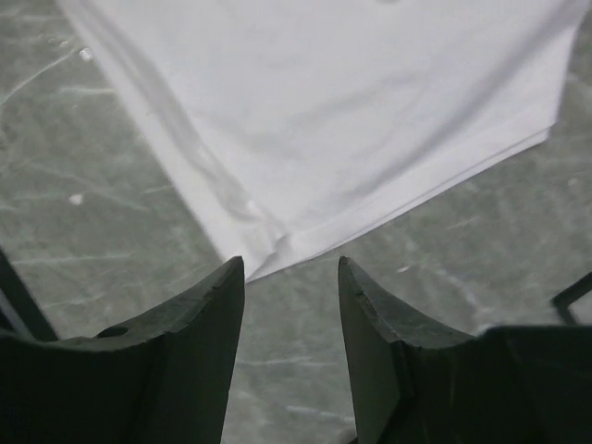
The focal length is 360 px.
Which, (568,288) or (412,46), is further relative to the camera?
(568,288)

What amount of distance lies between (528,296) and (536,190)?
3.55 inches

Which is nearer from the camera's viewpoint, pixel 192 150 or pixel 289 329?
pixel 192 150

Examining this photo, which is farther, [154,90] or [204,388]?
[154,90]

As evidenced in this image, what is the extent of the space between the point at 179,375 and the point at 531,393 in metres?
0.064

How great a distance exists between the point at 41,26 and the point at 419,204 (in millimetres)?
309

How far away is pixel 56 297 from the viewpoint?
29.0 centimetres

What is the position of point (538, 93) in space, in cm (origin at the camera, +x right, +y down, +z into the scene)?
(18.2, -9.7, 27.8)

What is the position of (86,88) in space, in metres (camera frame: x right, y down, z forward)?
(-0.160, -0.097, 0.265)

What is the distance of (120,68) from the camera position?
0.865 ft

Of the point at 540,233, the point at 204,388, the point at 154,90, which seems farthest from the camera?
the point at 540,233

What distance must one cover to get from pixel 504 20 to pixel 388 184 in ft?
0.487

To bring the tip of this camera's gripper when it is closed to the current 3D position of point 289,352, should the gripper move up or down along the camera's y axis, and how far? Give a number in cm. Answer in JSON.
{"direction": "down", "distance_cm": 9.3}

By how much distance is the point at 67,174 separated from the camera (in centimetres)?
27.5

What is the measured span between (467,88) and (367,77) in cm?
7.8

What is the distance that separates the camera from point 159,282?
29.1 centimetres

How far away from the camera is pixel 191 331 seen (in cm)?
8.0

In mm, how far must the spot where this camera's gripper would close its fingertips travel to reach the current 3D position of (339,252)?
148

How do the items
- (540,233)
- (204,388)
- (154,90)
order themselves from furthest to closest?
(540,233), (154,90), (204,388)

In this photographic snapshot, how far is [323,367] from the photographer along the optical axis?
0.309m

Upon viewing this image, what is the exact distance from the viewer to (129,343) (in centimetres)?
6.3

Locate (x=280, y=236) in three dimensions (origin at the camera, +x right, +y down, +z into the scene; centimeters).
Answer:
(-1.8, 1.3, 28.8)

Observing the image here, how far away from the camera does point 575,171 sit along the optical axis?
0.951ft

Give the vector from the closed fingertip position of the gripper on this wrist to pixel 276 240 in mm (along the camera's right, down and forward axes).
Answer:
(-16, -3, 140)

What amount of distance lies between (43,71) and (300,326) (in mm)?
274

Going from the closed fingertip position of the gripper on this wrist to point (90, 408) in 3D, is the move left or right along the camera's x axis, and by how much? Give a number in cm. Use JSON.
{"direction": "left", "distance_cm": 2.4}

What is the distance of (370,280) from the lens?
0.368 ft
